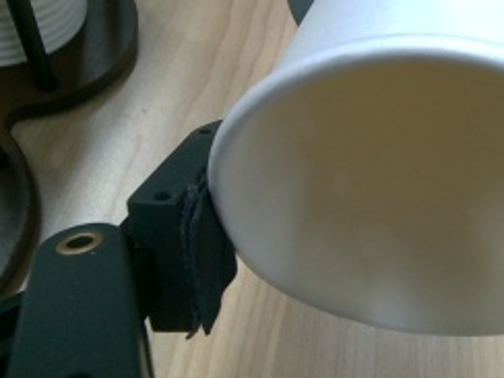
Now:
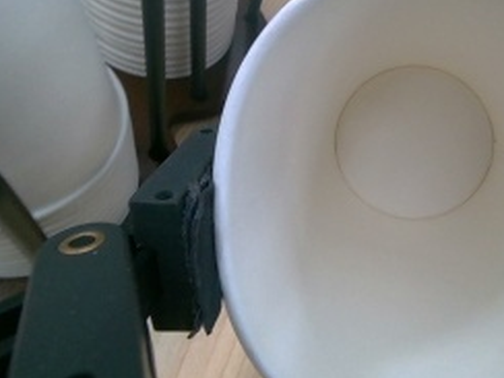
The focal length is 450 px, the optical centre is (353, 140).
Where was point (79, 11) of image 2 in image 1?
out of view
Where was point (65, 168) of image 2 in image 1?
out of view
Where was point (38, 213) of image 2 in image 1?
out of view
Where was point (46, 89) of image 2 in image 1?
out of view
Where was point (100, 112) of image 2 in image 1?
out of view
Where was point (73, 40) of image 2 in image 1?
out of view
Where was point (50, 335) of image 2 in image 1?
on the gripper
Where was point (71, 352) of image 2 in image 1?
on the gripper
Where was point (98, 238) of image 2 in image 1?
on the gripper
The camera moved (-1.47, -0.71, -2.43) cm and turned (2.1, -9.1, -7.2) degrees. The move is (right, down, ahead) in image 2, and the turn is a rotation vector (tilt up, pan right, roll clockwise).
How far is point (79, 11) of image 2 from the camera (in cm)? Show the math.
Match in image 1: out of view, so can't triangulate
Depth: about 12.0 cm
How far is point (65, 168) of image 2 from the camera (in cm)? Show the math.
Match in image 1: out of view, so can't triangulate
Depth: about 13.1 cm
